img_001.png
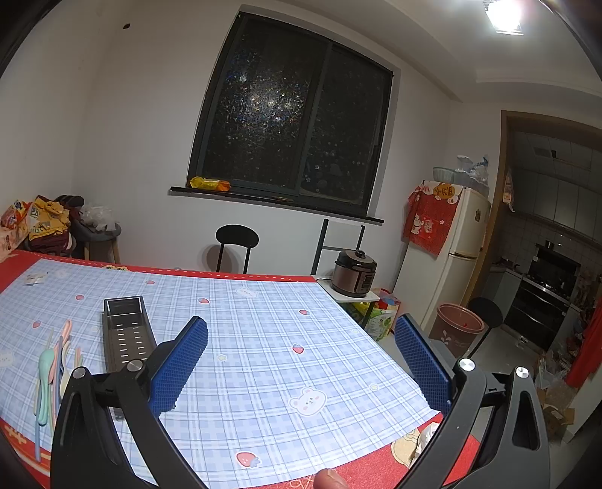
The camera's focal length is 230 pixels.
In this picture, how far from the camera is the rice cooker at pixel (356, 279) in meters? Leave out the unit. 1.43
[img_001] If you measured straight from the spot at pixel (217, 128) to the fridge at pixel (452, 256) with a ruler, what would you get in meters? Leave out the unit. 1.84
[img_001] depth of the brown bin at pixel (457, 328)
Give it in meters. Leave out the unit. 0.74
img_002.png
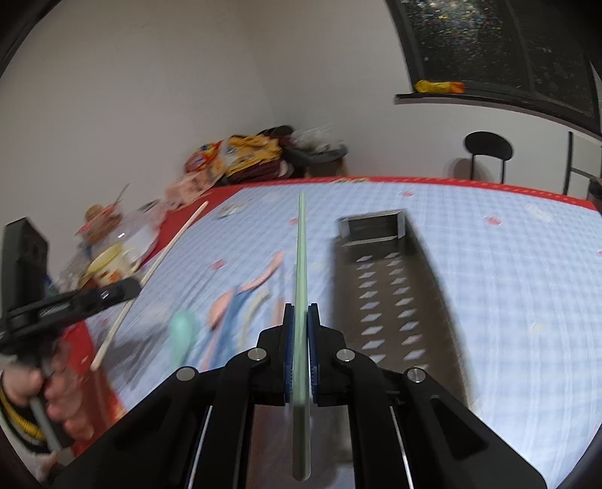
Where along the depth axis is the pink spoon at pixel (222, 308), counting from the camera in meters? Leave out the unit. 0.25
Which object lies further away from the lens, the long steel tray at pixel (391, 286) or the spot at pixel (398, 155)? spot at pixel (398, 155)
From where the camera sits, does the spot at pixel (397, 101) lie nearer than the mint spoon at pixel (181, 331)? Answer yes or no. no
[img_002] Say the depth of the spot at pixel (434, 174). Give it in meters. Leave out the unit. 1.04
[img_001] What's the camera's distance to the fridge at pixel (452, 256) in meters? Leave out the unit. 1.42
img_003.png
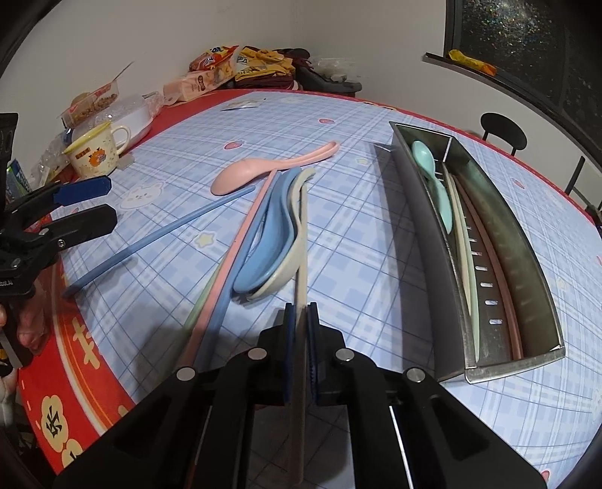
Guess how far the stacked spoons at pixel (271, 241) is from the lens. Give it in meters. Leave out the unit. 0.16
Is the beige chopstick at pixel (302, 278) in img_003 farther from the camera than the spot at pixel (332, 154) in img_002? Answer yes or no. no
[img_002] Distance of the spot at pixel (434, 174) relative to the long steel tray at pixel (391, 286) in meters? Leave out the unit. 1.10
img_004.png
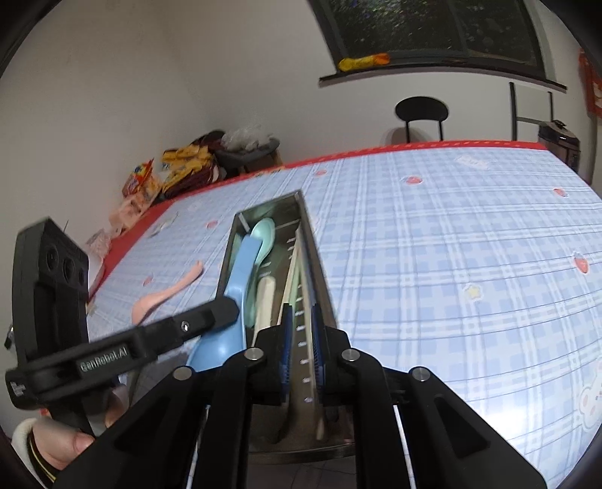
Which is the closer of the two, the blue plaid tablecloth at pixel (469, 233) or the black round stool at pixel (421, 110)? blue plaid tablecloth
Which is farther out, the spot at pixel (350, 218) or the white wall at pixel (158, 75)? white wall at pixel (158, 75)
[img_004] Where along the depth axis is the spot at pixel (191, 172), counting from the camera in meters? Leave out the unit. 0.84
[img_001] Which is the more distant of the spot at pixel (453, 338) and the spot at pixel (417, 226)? spot at pixel (417, 226)
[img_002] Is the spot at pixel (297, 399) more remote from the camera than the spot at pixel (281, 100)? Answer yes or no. no
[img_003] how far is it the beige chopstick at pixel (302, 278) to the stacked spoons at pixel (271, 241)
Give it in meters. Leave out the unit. 0.03
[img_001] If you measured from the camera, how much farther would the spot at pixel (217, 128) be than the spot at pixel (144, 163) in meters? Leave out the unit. 0.19
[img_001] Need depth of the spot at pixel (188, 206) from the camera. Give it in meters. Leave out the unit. 1.27
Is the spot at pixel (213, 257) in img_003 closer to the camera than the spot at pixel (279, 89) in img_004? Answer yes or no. yes
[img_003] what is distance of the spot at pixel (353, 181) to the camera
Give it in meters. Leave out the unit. 0.22
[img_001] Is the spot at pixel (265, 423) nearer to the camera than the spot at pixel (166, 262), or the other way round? spot at pixel (265, 423)
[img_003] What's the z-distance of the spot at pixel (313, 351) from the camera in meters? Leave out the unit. 0.08
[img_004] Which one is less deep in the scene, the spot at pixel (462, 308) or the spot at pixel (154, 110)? spot at pixel (462, 308)
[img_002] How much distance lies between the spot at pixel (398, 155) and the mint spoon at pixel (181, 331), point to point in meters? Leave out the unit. 1.23
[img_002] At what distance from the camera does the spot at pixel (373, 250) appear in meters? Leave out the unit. 0.31
